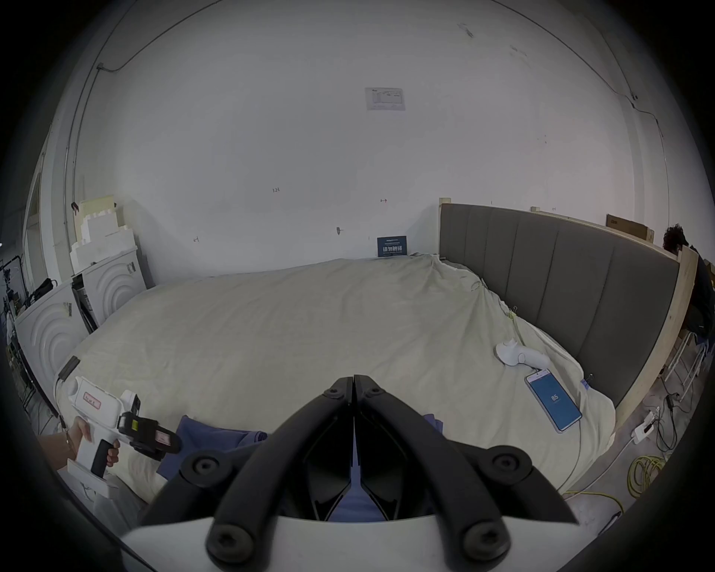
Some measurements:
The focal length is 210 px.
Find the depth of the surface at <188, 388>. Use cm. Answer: about 35 centimetres
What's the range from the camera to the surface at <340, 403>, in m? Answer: about 0.08 metres
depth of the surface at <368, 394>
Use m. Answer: about 0.08 metres
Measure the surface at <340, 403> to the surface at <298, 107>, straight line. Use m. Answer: about 1.38 metres
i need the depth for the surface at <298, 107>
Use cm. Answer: about 89 centimetres
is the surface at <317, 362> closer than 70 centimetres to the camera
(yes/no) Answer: yes
